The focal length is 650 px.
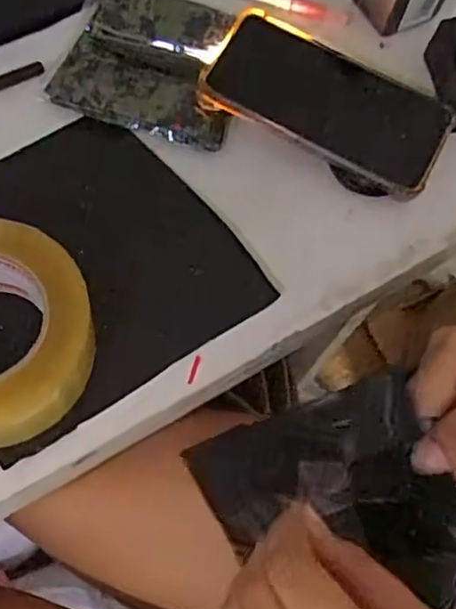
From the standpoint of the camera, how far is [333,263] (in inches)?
17.63

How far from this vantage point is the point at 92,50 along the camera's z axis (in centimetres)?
47.7

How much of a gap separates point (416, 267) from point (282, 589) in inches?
10.98

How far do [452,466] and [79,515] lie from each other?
247mm

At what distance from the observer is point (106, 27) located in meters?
0.490

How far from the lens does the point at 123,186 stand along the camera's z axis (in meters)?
0.445

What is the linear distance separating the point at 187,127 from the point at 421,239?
0.177 meters

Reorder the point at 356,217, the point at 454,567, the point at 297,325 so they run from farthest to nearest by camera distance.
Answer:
the point at 356,217
the point at 297,325
the point at 454,567

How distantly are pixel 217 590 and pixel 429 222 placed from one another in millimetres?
284

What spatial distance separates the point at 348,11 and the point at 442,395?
0.349m

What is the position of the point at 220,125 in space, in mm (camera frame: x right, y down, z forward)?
(-7, -125, 461)

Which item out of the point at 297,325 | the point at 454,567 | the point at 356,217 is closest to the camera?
the point at 454,567

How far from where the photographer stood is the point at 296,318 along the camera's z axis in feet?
1.381

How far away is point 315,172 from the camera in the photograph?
18.10 inches

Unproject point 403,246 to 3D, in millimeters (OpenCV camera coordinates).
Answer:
(115, -39, 457)

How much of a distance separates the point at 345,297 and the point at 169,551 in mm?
204

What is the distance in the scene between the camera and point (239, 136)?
18.00 inches

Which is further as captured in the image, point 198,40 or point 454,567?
point 198,40

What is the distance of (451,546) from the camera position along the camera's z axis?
0.363 metres

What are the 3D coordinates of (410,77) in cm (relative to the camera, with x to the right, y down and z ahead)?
(13.8, -17.5, 53.2)

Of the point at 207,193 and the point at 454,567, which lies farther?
the point at 207,193

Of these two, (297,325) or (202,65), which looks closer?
(297,325)

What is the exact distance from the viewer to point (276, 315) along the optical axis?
1.371 feet
